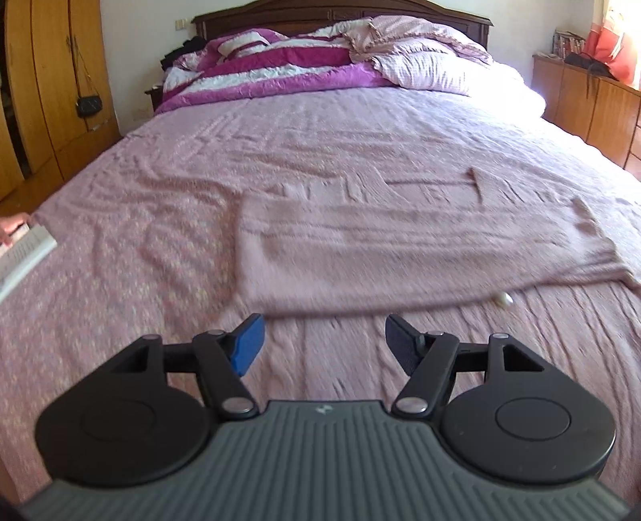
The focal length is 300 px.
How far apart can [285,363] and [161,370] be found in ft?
0.417

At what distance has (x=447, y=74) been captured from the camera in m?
1.086

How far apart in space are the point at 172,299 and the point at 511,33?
2.742m

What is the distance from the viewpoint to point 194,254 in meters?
0.282

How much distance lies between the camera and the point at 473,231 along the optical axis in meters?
0.279

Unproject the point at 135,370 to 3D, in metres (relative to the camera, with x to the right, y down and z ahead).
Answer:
(-0.060, 0.039, 0.074)

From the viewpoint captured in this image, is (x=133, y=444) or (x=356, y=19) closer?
(x=133, y=444)

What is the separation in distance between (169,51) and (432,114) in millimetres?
2146

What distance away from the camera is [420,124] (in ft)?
2.199

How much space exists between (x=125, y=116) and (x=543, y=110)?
3.110 meters

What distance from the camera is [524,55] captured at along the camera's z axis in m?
1.658

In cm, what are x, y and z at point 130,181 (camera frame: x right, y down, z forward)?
(-37.4, -12.5, 47.4)

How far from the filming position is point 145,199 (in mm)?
397

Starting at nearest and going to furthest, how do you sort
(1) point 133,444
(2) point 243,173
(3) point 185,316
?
(1) point 133,444
(3) point 185,316
(2) point 243,173

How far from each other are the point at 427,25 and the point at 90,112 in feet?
7.925

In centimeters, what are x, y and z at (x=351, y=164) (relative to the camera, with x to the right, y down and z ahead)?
(4.0, -12.7, 44.7)

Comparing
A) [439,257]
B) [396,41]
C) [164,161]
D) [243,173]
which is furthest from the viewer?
[396,41]

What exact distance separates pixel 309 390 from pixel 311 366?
0.057ft

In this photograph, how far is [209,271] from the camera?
0.858 ft

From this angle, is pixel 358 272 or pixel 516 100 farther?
pixel 516 100

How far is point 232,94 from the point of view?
1.116 meters

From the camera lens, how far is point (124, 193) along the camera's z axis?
0.421m

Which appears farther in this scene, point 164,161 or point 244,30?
point 244,30
